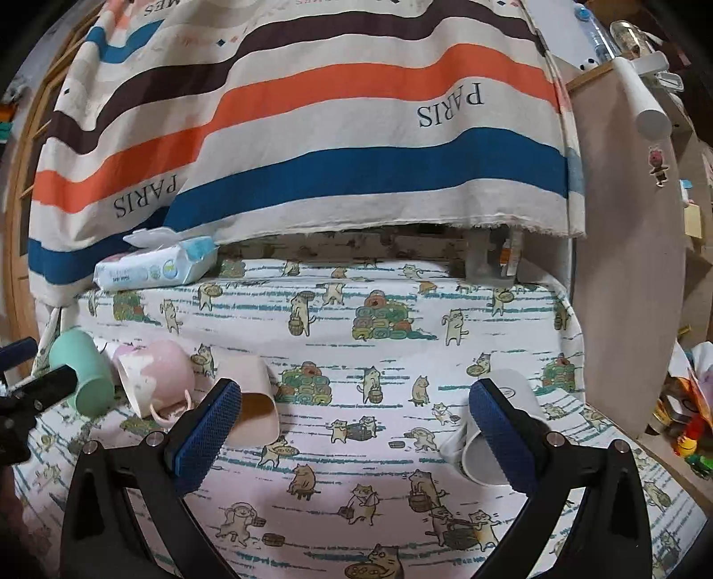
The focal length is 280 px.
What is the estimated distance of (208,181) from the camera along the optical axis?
34.5cm

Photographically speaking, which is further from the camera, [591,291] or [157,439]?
[591,291]

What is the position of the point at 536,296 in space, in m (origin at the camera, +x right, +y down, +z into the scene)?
(0.264, -0.006, 0.340)

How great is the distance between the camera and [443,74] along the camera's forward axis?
270mm

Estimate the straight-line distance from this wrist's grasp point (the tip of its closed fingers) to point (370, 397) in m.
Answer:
0.234

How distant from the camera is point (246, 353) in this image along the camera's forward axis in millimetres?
342

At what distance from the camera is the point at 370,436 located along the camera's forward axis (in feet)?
0.891

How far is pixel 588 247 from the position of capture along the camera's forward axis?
0.292m

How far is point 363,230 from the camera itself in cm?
47.6

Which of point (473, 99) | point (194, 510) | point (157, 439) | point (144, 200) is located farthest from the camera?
point (144, 200)

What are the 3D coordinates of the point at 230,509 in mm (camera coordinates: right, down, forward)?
(-102, 169, 156)

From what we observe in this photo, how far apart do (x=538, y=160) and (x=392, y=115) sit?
0.667 ft

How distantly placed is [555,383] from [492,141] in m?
0.363

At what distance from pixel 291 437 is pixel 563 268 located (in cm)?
46.0

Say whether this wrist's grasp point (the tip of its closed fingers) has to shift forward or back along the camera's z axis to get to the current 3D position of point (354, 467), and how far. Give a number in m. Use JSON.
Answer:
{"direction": "forward", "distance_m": 0.093}

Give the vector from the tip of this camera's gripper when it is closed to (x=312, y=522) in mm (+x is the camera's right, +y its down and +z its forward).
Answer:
(-35, 133, 27)

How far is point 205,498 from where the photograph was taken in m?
0.160

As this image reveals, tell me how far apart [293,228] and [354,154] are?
129 mm

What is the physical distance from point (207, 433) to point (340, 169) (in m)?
0.334

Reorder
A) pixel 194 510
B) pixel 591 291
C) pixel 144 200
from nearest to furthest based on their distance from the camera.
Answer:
pixel 194 510 → pixel 591 291 → pixel 144 200

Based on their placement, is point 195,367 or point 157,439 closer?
point 157,439

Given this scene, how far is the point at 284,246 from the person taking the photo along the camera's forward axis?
0.470 m

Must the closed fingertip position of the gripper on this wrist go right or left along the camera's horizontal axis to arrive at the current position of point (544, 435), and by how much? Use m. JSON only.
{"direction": "right", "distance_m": 0.058}

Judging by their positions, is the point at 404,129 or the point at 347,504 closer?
the point at 347,504

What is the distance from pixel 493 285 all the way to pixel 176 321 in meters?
0.443

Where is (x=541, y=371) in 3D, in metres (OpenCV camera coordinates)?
(0.290, 0.111, 0.348)

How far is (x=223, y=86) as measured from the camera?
32.6 cm
